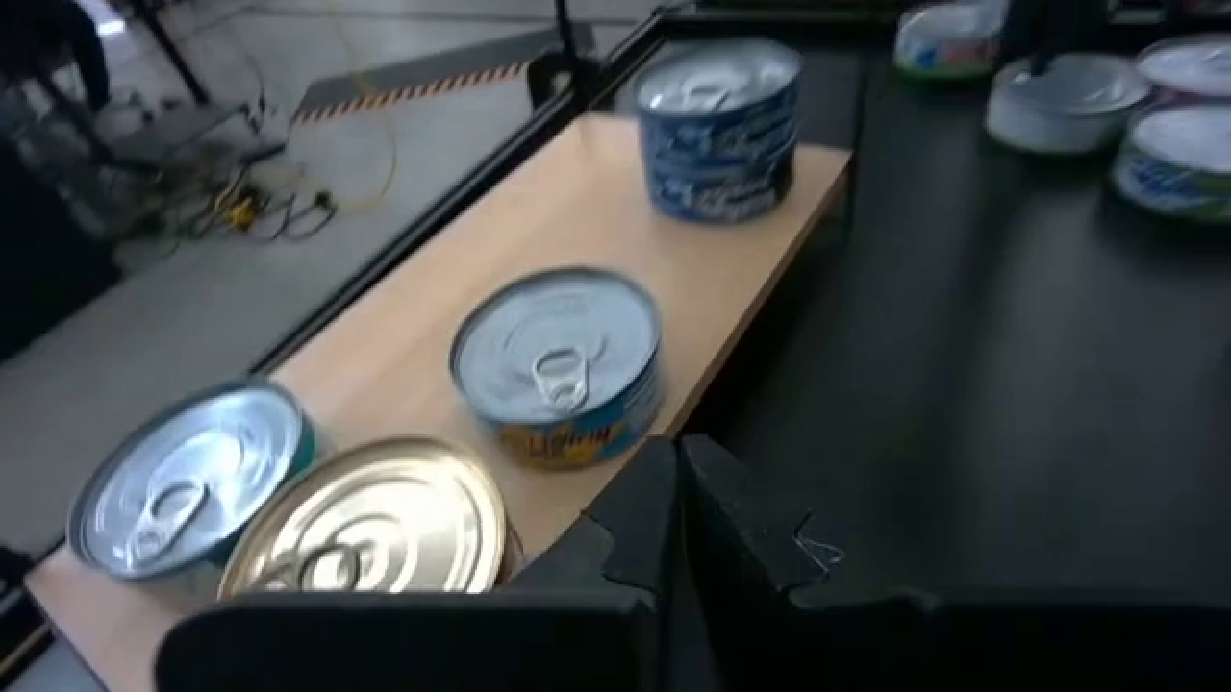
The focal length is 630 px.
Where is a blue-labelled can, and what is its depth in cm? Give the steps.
Location: (720, 93)
Endpoints: (639, 111), (796, 97)
Size in pixels = sqrt((796 - 639)**2 + (111 - 97)**2) = 158 px
Physical size ~ 7.7 cm
Distance = focal length * physical size / size in pixels = 630 * 7.7 / 158 = 30.7 cm
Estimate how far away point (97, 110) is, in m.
2.642
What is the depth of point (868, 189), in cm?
41.0
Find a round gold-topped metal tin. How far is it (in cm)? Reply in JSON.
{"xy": [387, 521], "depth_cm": 21.2}
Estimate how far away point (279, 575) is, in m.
0.203
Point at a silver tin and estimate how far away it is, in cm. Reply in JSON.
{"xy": [1181, 64], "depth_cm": 39.6}
